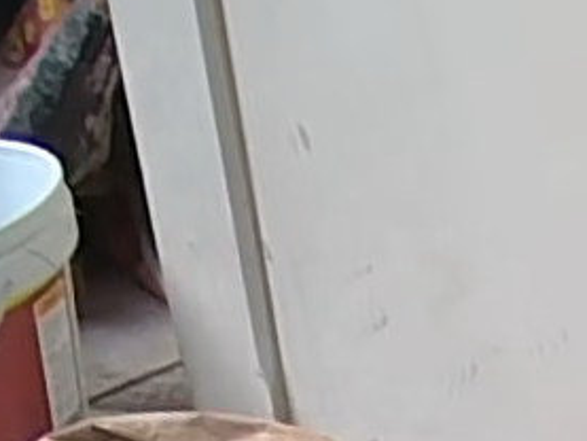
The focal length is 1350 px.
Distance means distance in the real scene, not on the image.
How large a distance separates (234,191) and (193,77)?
0.100m

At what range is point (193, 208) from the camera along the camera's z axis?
1.160 metres

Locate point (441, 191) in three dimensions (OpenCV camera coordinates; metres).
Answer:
(0.110, -0.021, 1.017)

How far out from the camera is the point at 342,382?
3.678 feet

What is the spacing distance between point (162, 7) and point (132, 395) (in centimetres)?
65.9

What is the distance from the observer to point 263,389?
122.0 cm

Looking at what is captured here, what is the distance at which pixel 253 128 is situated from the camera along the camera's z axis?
1.075 meters

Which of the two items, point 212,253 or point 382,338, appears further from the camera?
point 212,253

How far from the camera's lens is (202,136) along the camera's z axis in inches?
43.22

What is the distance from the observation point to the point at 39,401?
1247 mm

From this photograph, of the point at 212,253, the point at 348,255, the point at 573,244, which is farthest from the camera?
the point at 212,253

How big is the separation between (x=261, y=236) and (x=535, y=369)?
271mm

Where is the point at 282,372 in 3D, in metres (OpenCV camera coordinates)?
(-0.009, 0.131, 1.169)

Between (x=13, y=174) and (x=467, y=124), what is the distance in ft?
1.892

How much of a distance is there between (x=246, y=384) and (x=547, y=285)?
422mm

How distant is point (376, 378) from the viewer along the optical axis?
1.082 metres

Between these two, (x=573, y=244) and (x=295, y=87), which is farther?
(x=295, y=87)

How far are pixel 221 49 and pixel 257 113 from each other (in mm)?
59

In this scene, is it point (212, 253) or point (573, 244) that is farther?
point (212, 253)

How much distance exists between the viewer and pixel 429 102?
0.977m

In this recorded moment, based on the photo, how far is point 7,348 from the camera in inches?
47.26

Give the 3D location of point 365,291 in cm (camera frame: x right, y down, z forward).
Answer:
(5.6, 5.5, 105.5)

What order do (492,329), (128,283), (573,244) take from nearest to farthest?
1. (573,244)
2. (492,329)
3. (128,283)
